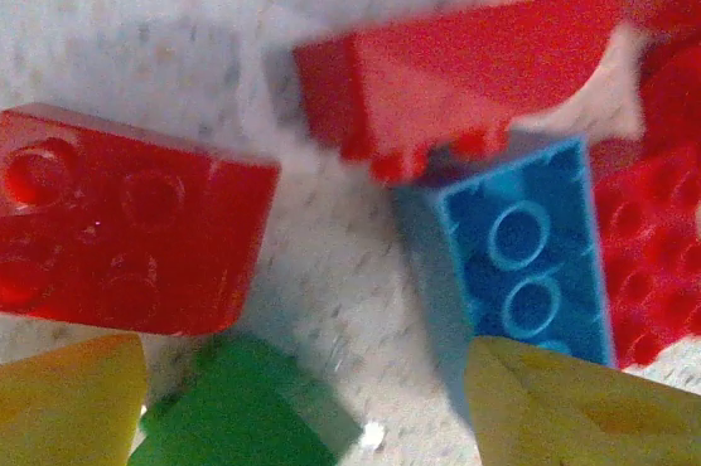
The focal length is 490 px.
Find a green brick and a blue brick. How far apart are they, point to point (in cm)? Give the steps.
Green brick: pixel (242, 420), depth ~ 8.9 cm
Blue brick: pixel (518, 252), depth ~ 10.0 cm
Offset across the image ~ 6.3 cm
Depth offset = 10.0 - 8.9 = 1.1 cm
Distance = sqrt(offset across the image**2 + depth offset**2) = sqrt(6.3**2 + 1.1**2) = 6.4 cm
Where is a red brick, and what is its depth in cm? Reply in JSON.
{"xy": [121, 218], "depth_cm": 7.4}
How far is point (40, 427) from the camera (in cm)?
6.0
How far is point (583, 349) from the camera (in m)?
0.106
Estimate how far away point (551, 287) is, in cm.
10.3
